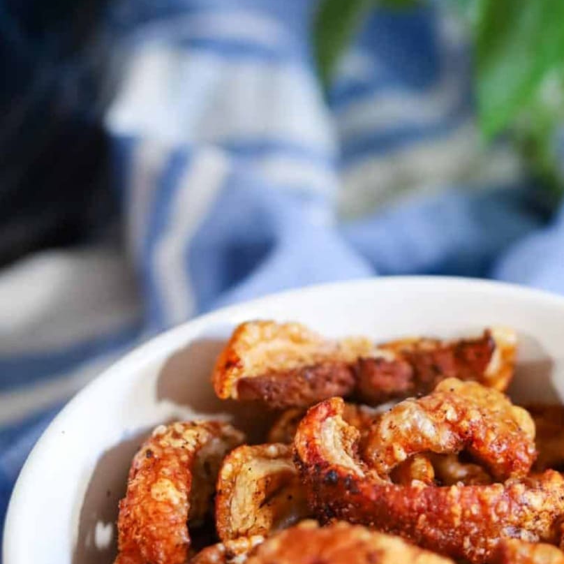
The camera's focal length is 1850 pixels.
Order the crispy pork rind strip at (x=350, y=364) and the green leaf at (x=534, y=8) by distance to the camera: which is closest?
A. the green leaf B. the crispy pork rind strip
B.
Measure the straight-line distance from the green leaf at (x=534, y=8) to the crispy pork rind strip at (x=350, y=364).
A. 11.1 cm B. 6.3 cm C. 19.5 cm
C.
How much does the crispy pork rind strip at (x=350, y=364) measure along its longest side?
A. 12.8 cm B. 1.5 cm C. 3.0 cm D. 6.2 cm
D.
